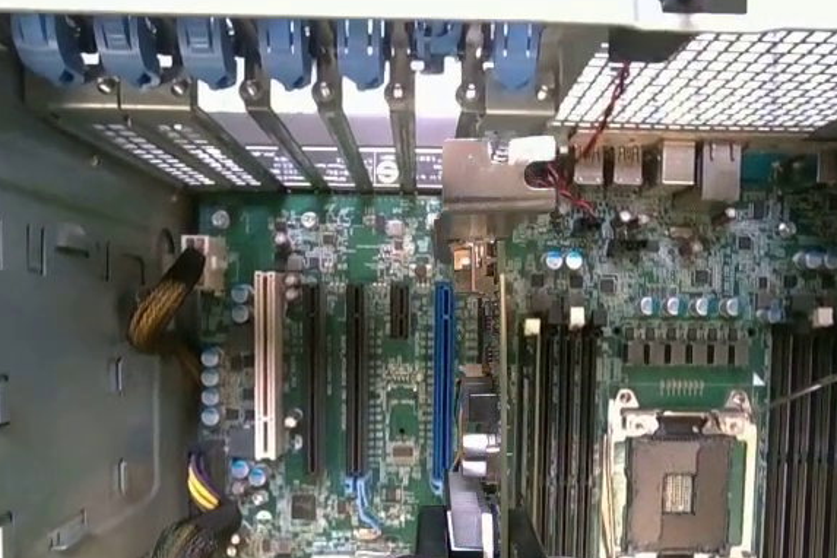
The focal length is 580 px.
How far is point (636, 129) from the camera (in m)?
0.23
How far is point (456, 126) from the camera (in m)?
0.18
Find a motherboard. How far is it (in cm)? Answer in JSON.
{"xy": [653, 304], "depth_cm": 26.8}
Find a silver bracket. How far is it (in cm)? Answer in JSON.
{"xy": [329, 85], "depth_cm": 15.9}
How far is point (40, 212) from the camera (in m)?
0.17
